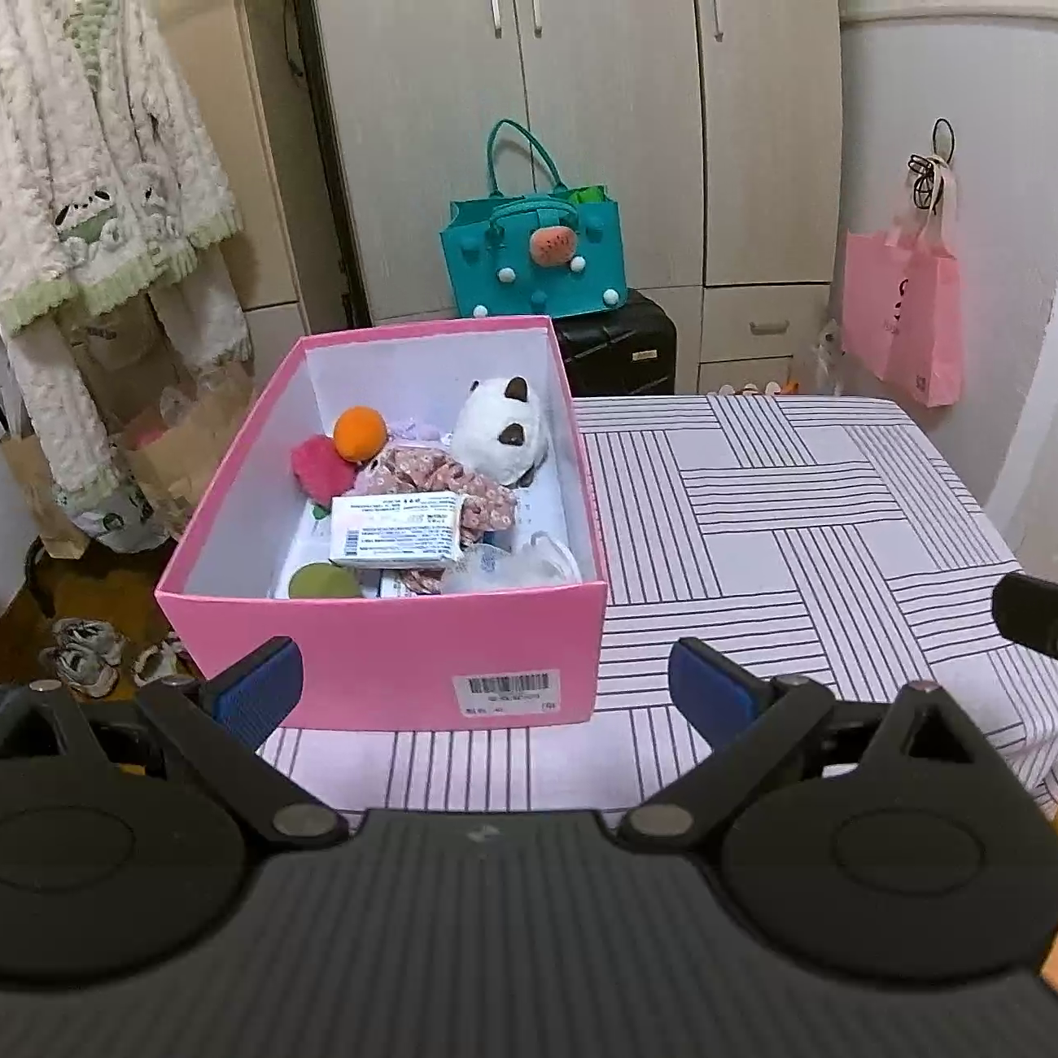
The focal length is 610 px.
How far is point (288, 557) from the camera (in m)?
0.419
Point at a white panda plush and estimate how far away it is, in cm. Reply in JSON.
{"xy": [500, 429], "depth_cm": 43.2}
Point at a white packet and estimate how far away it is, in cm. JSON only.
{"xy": [399, 529], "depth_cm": 34.9}
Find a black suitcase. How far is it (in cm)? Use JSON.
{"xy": [622, 353], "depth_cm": 102.8}
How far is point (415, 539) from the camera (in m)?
0.344
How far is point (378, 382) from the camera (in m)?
0.491
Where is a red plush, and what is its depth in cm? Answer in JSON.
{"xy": [318, 465], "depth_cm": 43.8}
